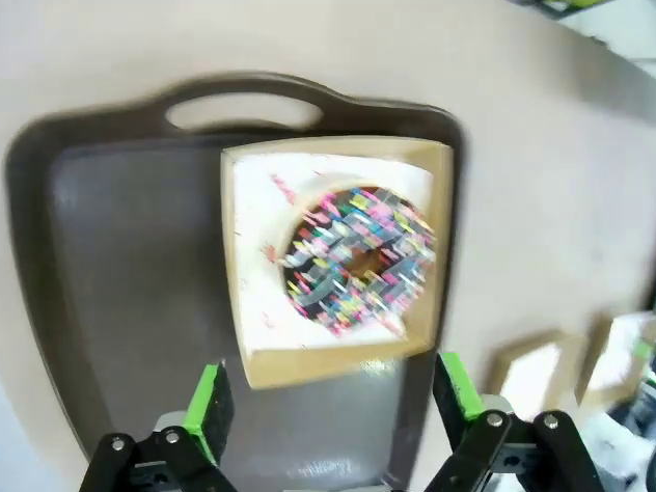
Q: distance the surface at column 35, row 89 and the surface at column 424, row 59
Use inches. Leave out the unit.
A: 10.1
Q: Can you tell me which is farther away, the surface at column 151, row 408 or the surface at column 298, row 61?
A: surface at column 151, row 408
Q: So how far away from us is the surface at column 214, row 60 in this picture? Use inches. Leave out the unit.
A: 7.7
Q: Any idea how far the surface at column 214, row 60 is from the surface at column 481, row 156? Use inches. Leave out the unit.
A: 8.0
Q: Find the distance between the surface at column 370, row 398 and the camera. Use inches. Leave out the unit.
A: 11.9
